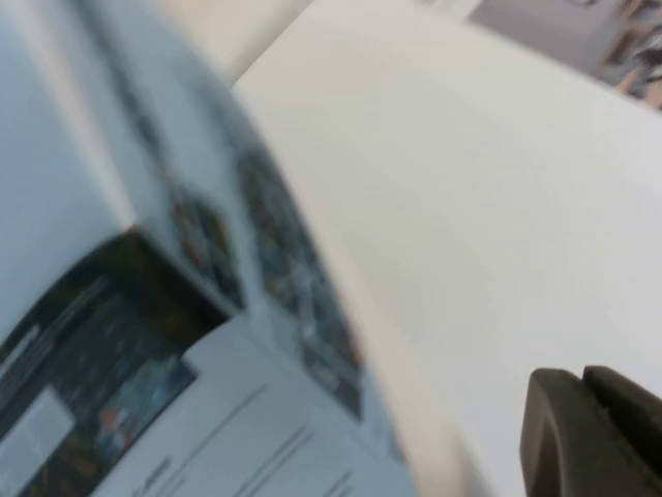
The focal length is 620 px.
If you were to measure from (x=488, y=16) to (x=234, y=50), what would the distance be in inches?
6.21

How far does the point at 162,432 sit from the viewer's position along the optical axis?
1.051 ft

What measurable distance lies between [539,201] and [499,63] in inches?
3.68

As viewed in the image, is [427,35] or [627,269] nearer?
[627,269]

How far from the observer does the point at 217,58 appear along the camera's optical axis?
0.388 meters

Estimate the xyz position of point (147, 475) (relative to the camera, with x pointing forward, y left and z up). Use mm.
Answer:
(313, 89, -109)

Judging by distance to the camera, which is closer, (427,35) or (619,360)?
(619,360)

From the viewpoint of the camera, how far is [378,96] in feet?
1.231

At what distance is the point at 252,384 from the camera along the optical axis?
318 millimetres

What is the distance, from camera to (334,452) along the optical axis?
0.292 meters

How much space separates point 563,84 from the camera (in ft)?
1.109

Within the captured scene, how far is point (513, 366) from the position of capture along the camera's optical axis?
0.926 ft

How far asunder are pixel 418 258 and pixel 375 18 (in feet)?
0.579

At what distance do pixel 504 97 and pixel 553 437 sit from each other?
286 mm

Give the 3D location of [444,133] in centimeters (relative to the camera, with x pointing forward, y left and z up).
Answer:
(34.9, -6.5, 6.9)

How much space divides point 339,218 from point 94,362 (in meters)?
0.157

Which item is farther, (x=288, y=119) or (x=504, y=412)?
(x=288, y=119)

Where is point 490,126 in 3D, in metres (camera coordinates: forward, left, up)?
(0.342, -0.089, 0.071)

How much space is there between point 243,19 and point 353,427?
0.249m

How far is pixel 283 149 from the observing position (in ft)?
1.240

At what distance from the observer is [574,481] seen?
0.075 m
